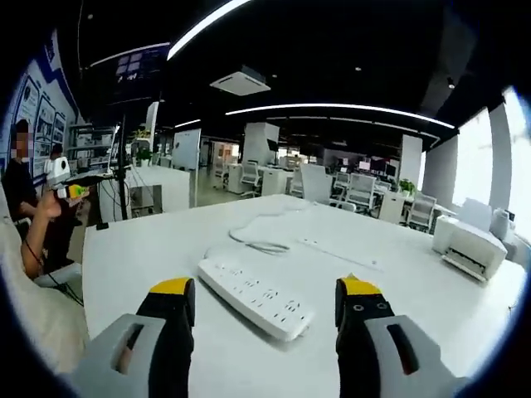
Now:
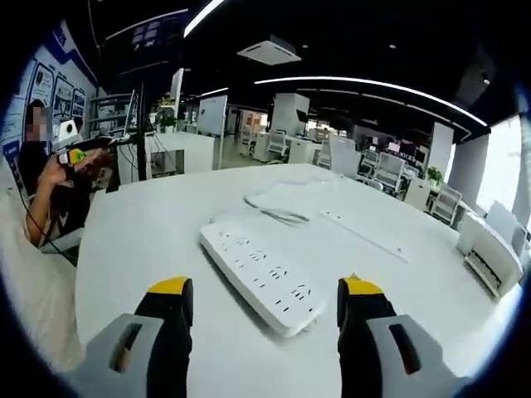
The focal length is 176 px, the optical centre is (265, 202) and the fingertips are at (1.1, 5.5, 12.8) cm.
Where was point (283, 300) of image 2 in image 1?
[280, 313]
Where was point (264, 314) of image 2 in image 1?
[264, 326]
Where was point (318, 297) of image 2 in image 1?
[306, 308]
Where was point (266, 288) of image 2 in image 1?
[264, 306]
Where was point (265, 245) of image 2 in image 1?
[256, 274]
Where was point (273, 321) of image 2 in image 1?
[273, 329]
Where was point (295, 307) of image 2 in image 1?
[290, 317]
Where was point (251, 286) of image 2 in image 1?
[251, 306]
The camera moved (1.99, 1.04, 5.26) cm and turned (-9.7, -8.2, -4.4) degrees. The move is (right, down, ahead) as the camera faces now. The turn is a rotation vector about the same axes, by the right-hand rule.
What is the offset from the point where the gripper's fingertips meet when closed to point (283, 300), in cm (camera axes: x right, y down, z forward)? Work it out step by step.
Same point in image 1: (280, 313)
Lens distortion: too large to triangulate
Depth by eye ≈ 17.0 cm
Right of the camera ≈ 2.0 cm
Down from the camera ≈ 10.8 cm
Offset = (right, down, depth) - fingertips = (2.0, 10.8, 17.0) - (1.1, 5.5, 12.8) = (0.9, 5.3, 4.2) cm
Between the fingers? no
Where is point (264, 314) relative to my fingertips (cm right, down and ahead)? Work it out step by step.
Same point in image 1: (264, 326)
Lens distortion: too large to triangulate
Depth by eye ≈ 16.4 cm
Right of the camera ≈ -0.1 cm
Down from the camera ≈ 12.4 cm
Offset = (right, down, depth) - fingertips = (-0.1, 12.4, 16.4) - (1.1, 5.5, 12.8) = (-1.2, 6.9, 3.6) cm
Between the fingers? no
